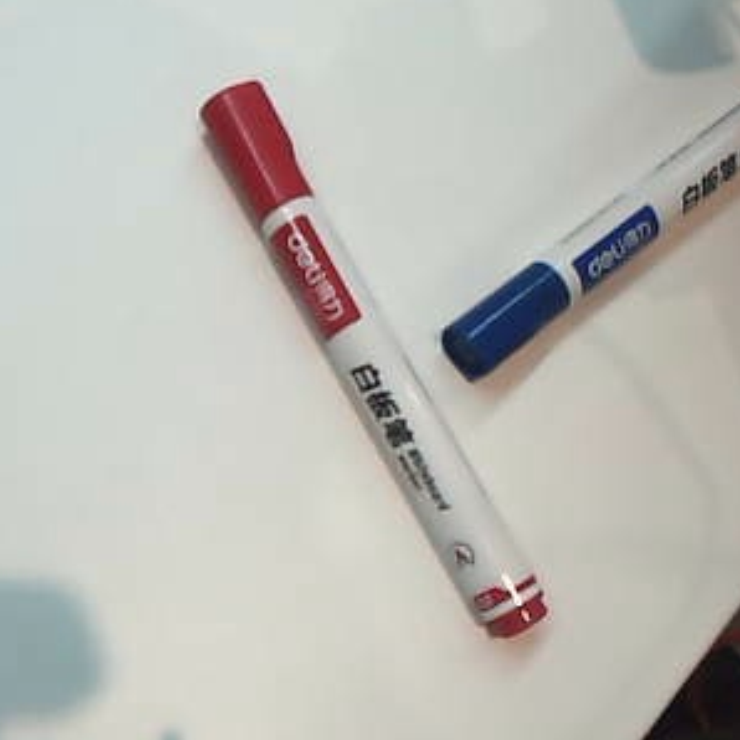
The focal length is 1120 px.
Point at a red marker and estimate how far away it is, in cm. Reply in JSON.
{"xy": [376, 420], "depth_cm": 26.1}
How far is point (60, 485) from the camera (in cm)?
24.8
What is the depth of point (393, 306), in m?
0.277
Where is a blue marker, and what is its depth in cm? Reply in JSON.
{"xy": [651, 217], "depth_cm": 28.6}
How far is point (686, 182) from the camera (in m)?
0.291
